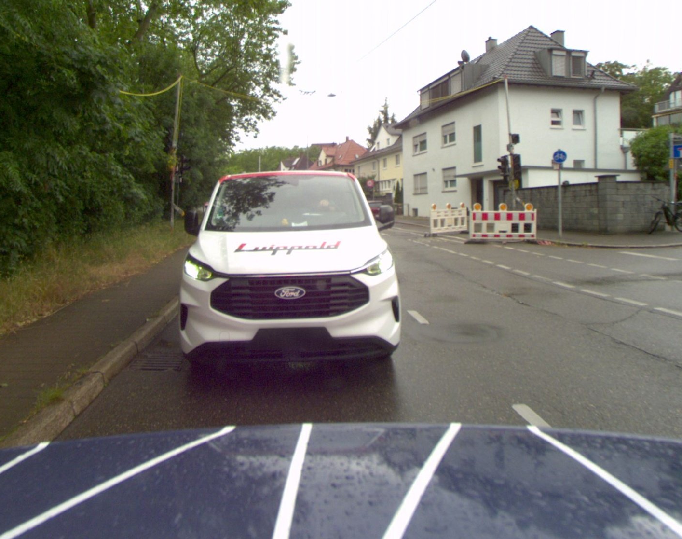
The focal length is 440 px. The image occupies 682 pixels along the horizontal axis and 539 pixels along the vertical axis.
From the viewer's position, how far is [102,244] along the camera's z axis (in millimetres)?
9798

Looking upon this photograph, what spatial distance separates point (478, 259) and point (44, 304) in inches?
386

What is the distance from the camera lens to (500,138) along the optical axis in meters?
23.8

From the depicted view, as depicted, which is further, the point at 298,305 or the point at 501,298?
the point at 501,298

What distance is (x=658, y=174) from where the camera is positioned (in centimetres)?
2240

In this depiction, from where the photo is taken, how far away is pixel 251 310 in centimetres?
336

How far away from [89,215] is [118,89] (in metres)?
7.12

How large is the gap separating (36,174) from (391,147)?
48.6 m

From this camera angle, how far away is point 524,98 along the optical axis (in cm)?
2382

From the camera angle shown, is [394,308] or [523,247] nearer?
[394,308]

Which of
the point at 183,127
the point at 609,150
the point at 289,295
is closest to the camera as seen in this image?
the point at 289,295

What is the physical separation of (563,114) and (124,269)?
2480 cm

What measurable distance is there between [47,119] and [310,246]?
412 cm

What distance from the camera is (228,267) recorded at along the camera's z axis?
11.9 feet

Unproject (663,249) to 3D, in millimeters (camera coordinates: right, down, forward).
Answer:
(8650, -629, 12637)

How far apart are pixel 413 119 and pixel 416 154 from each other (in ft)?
8.98

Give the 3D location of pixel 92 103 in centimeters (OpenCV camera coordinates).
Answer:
(-319, -211, 515)

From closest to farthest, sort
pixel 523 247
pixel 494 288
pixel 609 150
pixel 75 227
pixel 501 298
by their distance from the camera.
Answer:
pixel 501 298 → pixel 494 288 → pixel 75 227 → pixel 523 247 → pixel 609 150

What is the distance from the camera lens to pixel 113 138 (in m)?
6.71

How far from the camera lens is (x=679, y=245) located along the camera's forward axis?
43.1 ft

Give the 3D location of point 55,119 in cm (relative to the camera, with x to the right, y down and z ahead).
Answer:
(-378, -195, 528)

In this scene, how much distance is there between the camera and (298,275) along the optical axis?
354cm

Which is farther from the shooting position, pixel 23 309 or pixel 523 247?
pixel 523 247
